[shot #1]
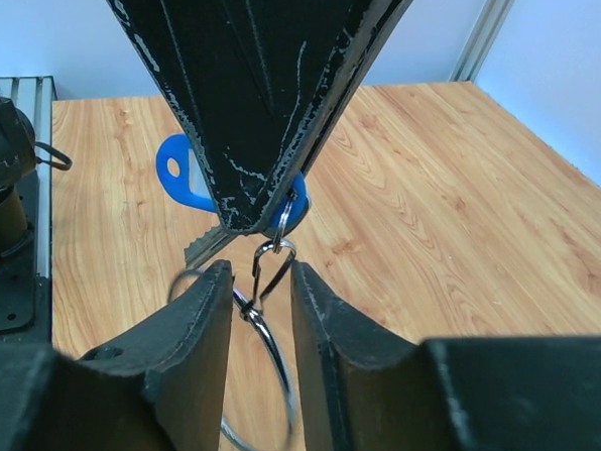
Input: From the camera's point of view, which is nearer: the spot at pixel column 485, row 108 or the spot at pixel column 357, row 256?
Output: the spot at pixel column 357, row 256
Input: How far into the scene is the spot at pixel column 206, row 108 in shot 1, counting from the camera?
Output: 4.0 inches
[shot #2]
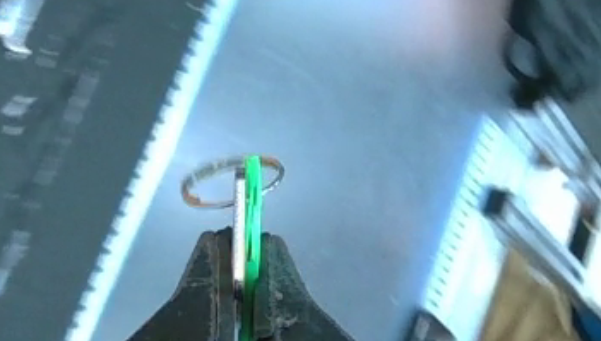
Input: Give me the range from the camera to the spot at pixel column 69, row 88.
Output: 14.1 inches
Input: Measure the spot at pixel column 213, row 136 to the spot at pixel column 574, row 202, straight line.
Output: 21.7 inches
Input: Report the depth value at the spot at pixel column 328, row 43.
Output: 20.1 inches
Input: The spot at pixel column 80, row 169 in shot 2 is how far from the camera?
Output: 14.6 inches
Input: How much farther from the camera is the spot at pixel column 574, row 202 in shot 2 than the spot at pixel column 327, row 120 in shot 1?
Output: 29.6 inches
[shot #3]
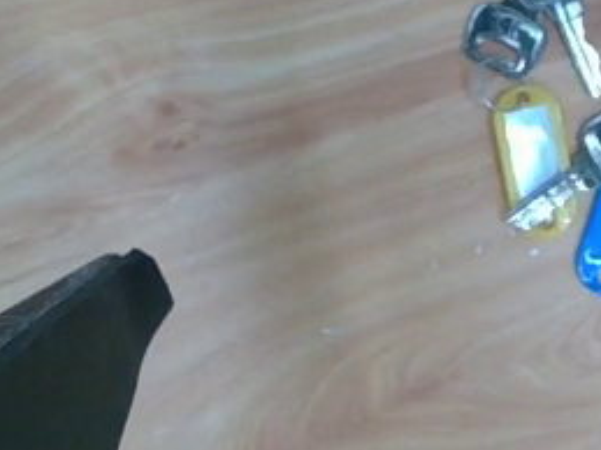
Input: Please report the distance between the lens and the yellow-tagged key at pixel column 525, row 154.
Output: 12.1 inches
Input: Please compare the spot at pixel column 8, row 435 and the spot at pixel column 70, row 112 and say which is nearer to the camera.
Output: the spot at pixel column 8, row 435
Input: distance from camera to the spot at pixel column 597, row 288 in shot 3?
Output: 12.3 inches
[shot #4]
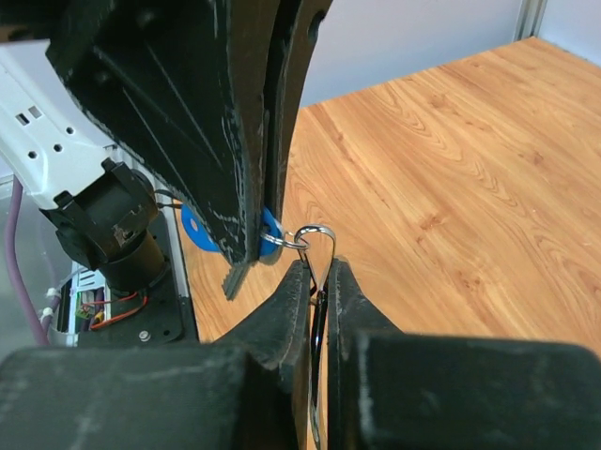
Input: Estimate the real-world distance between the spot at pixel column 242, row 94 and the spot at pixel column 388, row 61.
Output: 27.6 inches
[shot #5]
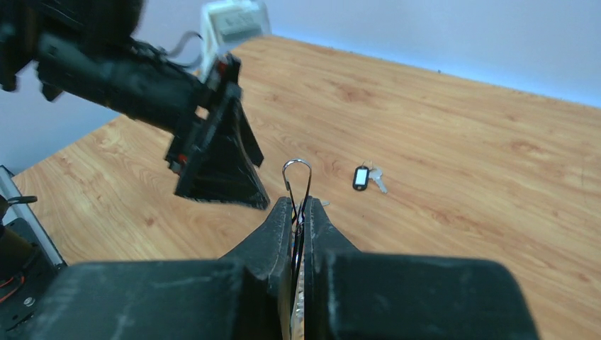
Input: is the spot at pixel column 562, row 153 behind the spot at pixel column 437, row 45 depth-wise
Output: no
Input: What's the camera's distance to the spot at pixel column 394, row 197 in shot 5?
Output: 17.0 inches
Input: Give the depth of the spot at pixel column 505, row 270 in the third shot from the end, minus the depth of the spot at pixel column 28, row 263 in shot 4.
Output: -8.0 inches
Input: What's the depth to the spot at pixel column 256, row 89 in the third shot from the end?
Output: 12.3 inches
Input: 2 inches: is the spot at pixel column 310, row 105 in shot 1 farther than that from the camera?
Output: yes
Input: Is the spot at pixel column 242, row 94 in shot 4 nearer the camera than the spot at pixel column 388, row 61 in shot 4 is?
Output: yes
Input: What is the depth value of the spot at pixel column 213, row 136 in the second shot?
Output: 17.3 inches
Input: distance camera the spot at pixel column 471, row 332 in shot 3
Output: 12.5 inches
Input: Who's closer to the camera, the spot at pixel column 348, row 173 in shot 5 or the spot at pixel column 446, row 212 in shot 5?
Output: the spot at pixel column 446, row 212 in shot 5
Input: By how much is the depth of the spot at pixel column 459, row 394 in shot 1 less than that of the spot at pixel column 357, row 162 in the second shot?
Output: 20.6 inches
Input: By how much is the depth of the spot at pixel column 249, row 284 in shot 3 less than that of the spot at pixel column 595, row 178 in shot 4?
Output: 6.0 inches
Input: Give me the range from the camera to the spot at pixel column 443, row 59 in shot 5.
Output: 25.1 inches
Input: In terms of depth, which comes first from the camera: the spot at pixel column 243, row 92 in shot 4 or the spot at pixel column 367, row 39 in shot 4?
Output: the spot at pixel column 243, row 92 in shot 4
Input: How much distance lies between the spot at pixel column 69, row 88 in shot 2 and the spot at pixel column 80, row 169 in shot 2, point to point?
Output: 1.6 inches
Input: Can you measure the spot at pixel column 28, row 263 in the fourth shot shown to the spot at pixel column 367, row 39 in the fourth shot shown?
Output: 24.0 inches
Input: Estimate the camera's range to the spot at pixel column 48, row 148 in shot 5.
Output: 26.0 inches
